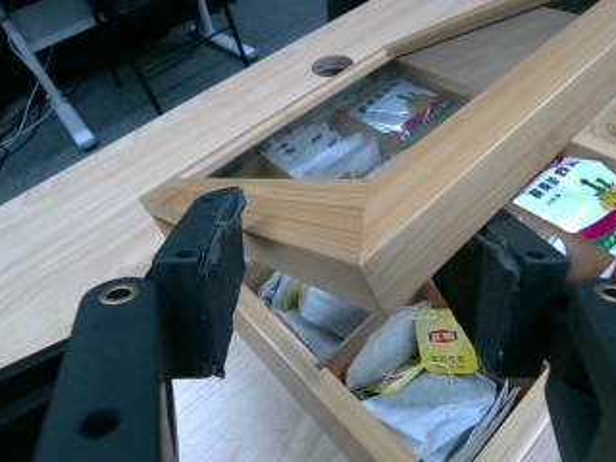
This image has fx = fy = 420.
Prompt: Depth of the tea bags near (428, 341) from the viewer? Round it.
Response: ~0.21 m

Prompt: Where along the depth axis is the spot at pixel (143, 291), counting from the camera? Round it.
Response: ~0.07 m

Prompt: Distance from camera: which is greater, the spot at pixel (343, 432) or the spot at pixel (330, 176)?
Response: the spot at pixel (330, 176)

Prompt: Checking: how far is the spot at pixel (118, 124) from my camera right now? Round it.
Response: ~1.72 m

